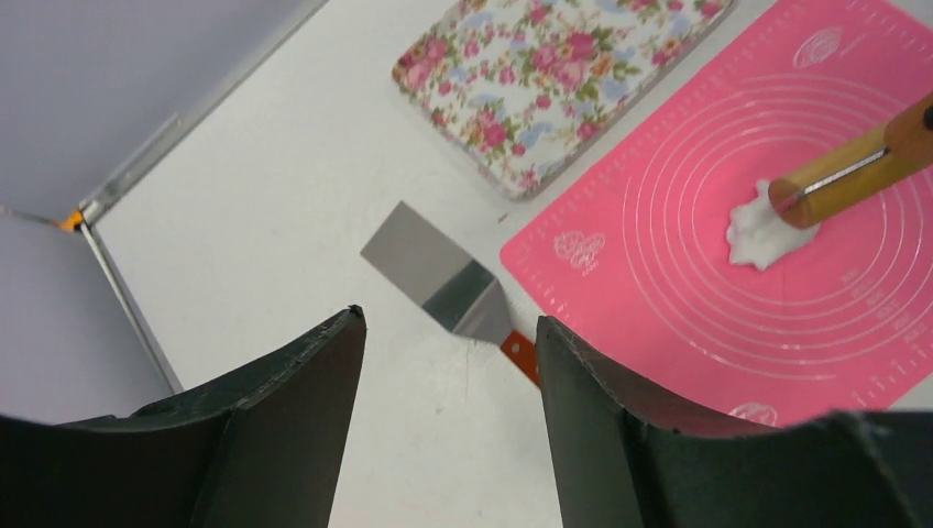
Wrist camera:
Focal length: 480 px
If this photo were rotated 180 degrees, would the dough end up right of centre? no
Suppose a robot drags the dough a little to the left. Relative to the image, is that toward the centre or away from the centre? toward the centre
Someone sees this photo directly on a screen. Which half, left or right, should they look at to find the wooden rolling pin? right
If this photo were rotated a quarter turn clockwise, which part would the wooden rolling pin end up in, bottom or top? bottom
